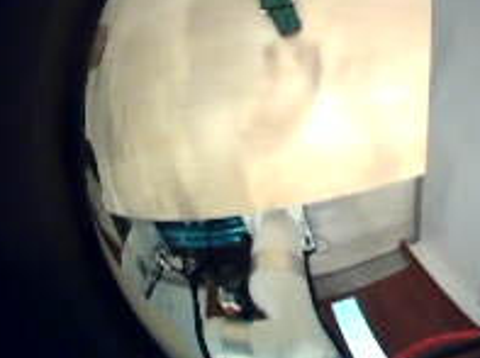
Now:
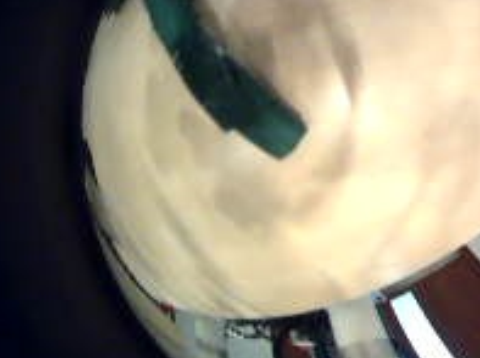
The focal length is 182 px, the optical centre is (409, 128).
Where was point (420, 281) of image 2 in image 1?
[364, 288]
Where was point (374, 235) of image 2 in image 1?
[315, 125]
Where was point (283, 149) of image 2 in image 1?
[287, 31]
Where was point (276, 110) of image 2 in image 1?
[293, 13]
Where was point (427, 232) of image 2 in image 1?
[356, 146]
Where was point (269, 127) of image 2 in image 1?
[286, 18]
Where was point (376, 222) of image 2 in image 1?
[319, 114]
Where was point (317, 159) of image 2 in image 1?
[299, 51]
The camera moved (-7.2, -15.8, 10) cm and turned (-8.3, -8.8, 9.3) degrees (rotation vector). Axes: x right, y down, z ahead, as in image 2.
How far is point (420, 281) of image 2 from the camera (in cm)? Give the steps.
Match in image 1: (364, 288)
Lens distortion: too large to triangulate
Depth by eye ≈ 127.8 cm
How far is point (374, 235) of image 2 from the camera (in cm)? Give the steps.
Match in image 1: (315, 125)
Lens distortion: too large to triangulate
Depth by eye ≈ 20.6 cm
